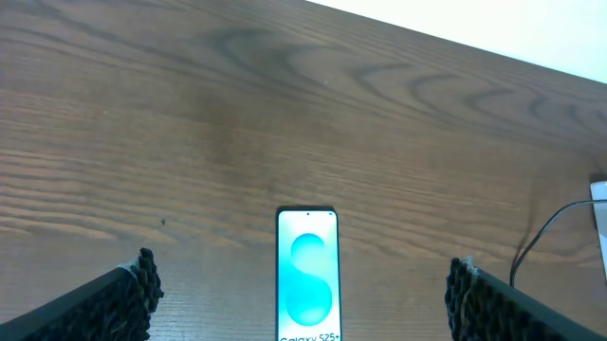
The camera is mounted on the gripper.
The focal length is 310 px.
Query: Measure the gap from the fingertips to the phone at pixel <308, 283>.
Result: 272 millimeters
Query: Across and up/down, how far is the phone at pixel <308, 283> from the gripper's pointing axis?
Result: right by 3 millimeters, then down by 197 millimeters
